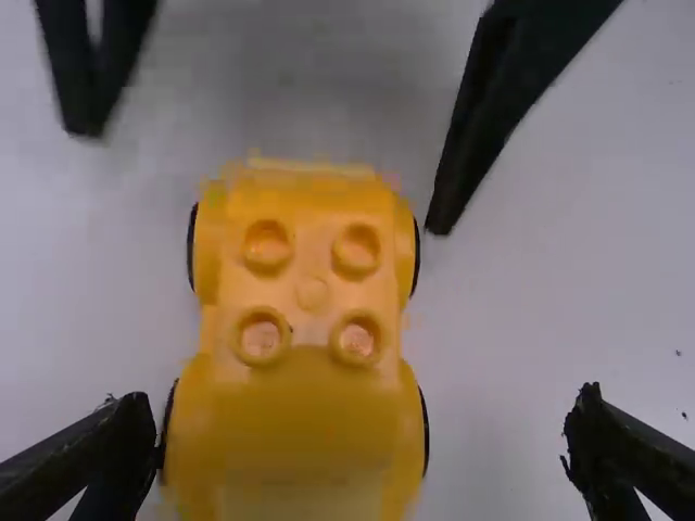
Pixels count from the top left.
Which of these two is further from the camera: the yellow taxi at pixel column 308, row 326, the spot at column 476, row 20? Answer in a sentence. It would be the spot at column 476, row 20.
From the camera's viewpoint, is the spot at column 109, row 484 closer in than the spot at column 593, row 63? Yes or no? Yes.
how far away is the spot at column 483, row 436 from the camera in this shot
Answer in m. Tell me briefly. 0.131 m or so.
